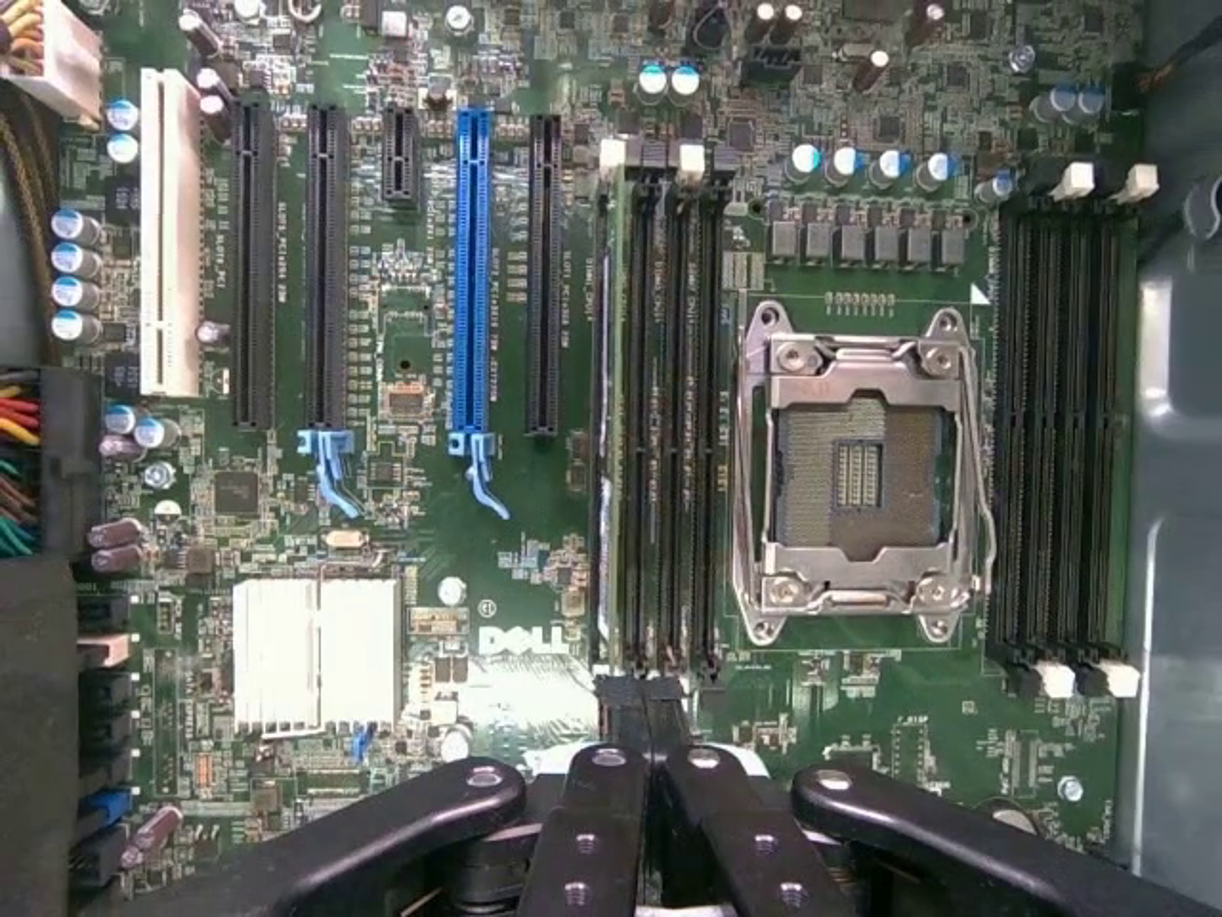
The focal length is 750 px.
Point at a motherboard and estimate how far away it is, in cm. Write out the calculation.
Position in the image: (548, 348)
Edge pixels: (102, 447), (1127, 447)
Apparent size = 1127 - 102 = 1025 px
Real size ~ 30.4 cm
Distance from the camera = focal length * real size / apparent size = 750 * 30.4 / 1025 = 22.2 cm
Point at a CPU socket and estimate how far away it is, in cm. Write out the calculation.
Position in the image: (863, 516)
Edge pixels: (863, 337), (863, 614)
Apparent size = 614 - 337 = 277 px
Real size ~ 8.4 cm
Distance from the camera = focal length * real size / apparent size = 750 * 8.4 / 277 = 22.7 cm
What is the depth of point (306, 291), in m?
0.213
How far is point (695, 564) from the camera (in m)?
0.225
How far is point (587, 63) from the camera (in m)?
0.220
